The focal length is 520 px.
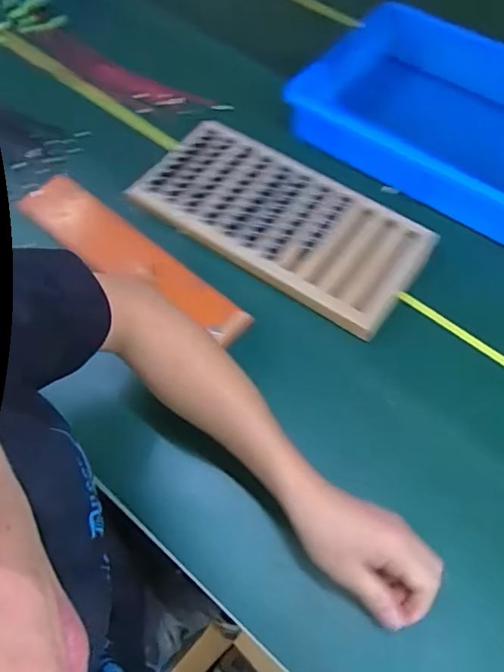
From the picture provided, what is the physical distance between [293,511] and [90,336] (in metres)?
0.226

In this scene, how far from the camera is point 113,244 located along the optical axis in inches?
24.83

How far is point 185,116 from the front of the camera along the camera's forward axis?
74.2 centimetres

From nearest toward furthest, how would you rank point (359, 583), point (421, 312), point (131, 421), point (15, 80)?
point (359, 583) → point (131, 421) → point (421, 312) → point (15, 80)

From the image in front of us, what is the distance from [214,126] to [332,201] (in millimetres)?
198

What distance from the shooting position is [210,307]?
23.53 inches

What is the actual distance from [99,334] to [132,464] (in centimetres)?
17.2

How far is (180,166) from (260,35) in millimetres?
477

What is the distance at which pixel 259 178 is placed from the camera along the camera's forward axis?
66.6cm

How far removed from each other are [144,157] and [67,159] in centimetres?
10.5

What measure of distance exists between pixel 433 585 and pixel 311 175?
48.0cm

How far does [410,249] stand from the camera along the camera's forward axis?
64.3cm

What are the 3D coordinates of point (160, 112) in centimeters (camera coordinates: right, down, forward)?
(-13.2, -32.2, 75.2)

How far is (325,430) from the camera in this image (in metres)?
0.568

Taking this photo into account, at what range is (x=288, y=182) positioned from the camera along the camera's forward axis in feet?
2.172

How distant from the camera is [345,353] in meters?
0.591

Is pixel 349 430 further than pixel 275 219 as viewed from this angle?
No

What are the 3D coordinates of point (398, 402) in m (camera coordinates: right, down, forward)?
(0.159, 0.072, 0.567)

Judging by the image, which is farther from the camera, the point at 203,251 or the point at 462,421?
the point at 203,251

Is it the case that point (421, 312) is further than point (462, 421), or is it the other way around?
point (421, 312)

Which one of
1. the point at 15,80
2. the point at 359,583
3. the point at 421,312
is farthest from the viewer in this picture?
the point at 15,80

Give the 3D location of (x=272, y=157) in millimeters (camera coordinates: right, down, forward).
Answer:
(26, -233, 681)

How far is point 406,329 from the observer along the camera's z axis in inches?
23.87
